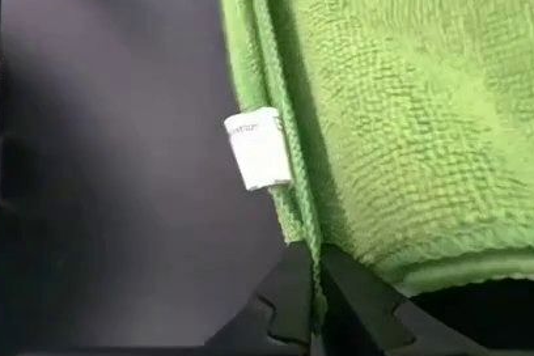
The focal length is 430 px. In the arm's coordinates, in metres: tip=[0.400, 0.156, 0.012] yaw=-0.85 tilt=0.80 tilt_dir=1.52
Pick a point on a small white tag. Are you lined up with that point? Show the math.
Small white tag: at (255, 147)
Spot straight below the gripper: (341, 257)
Gap right in the image ≈ -0.014 m
Gap up in the image ≈ 0.030 m
Image right, in the arm's axes = (cos(yaw), sin(yaw)) = (cos(-0.85), sin(-0.85)) = (0.660, -0.751)
Image up, in the arm's axes = (-sin(yaw), cos(yaw)) = (0.751, 0.660)
Move = gap right × image right + gap up × image up = -0.014 × (0.660, -0.751) + 0.030 × (0.751, 0.660) = (0.013, 0.030) m
Target = tip + move = (0.400, 0.156) + (0.013, 0.030) = (0.413, 0.186) m
Distance to move = √(0.013² + 0.030²) = 0.033 m
Lined up (within 0.02 m)? 0.033 ≥ 0.02, so no
